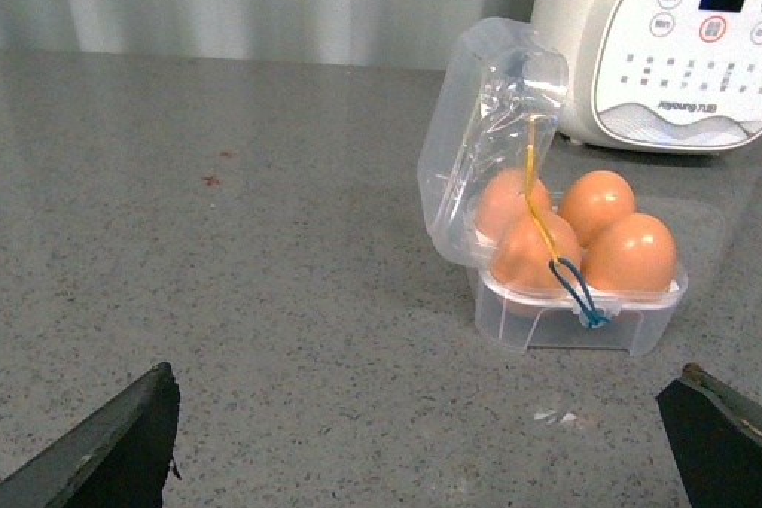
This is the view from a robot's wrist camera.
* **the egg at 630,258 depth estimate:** 26.4cm
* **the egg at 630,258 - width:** 3.8cm
